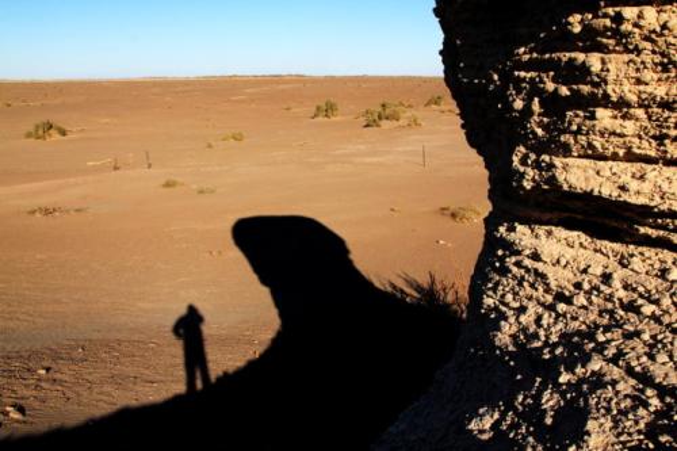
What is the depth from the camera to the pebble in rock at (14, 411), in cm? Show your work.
Edges: (2, 411), (26, 411)
Real span across the line of sight ≈ 22.3 cm
Apparent span = 26 − 2 = 24 px
Focal length ≈ 650 px
Depth = focal length × real span ÷ apparent span = 650 × 22.3 ÷ 24 = 604.0 cm
